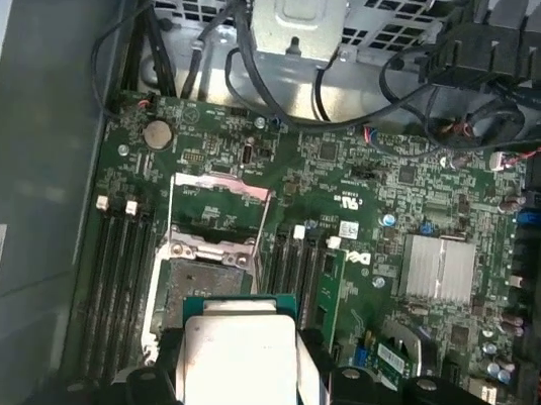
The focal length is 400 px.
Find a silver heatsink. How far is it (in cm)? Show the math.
Position in the image: (438, 269)
Opposite edges: (403, 265), (472, 273)
Size in pixels = √((472 − 403)² + (273 − 265)²) = 69 px
Actual size ≈ 4.6 cm
Depth = focal length × actual size ÷ size in pixels = 400 × 4.6 ÷ 69 = 26.7 cm
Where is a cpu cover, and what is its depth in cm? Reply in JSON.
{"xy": [215, 183], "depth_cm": 28.8}
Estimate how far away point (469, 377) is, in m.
0.28
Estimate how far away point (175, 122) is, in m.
0.29
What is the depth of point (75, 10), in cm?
21.6
